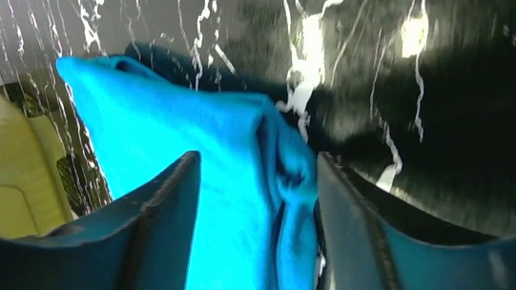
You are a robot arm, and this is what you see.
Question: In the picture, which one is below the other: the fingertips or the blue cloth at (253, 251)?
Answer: the blue cloth at (253, 251)

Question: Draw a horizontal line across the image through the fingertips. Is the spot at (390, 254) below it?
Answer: yes

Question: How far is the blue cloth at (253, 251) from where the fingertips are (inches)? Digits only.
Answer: 2.2

